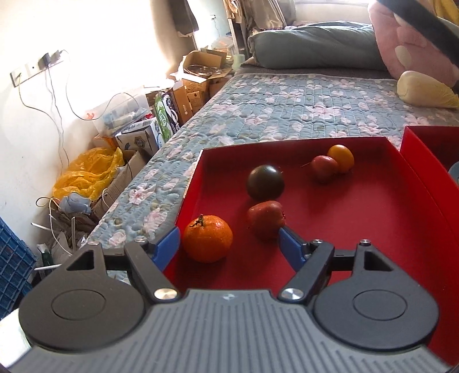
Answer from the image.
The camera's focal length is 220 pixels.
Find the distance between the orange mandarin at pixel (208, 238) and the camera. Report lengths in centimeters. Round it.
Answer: About 16 centimeters.
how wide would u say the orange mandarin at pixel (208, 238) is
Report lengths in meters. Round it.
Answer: I'd put it at 0.04 meters.
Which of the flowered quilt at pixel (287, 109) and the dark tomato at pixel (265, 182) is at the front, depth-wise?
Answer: The dark tomato is the nearer one.
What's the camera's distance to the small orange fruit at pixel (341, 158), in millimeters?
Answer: I'd say 218 millimeters.
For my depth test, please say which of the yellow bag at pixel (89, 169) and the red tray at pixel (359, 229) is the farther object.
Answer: The yellow bag.
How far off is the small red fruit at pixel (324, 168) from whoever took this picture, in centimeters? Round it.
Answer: I'd say 21 centimeters.
